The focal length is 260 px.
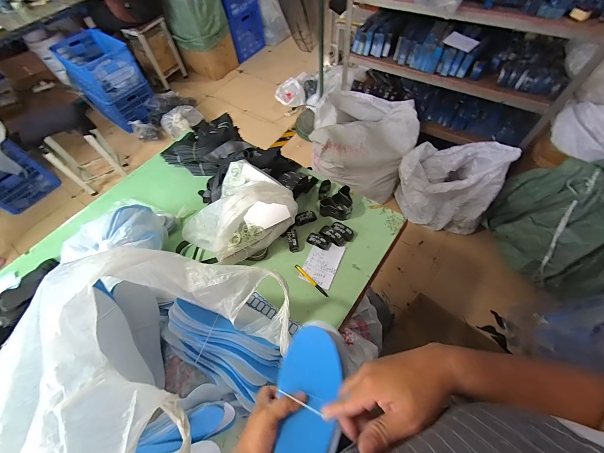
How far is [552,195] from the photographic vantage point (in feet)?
3.934

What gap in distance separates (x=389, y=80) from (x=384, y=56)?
13.77 inches

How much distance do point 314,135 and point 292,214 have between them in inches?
35.96

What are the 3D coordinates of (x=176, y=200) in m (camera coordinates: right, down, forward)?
(-0.488, -0.099, 1.011)

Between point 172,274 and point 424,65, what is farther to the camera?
point 424,65

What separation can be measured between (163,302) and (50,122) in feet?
5.570

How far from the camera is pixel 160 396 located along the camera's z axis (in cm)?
47.4

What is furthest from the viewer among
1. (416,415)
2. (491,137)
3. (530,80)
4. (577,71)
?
(491,137)

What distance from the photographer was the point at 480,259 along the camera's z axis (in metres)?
1.506

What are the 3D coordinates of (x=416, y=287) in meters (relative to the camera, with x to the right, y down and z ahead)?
(0.684, 0.364, 1.554)

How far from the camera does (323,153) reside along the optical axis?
1576 mm

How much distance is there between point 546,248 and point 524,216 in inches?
7.11

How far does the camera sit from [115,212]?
0.771m

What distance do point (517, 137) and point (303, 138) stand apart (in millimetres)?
1423

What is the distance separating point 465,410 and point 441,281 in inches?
59.11

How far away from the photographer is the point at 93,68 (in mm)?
1998

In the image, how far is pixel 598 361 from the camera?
0.881m

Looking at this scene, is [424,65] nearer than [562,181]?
No

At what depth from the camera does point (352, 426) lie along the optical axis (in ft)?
0.978

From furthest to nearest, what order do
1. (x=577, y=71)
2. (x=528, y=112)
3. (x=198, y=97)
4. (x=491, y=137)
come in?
(x=198, y=97)
(x=491, y=137)
(x=528, y=112)
(x=577, y=71)

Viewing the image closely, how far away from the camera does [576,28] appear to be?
875 millimetres

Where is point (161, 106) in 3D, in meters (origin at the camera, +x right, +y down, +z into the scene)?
(-1.186, -1.014, 2.198)

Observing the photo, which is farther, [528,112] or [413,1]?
[528,112]
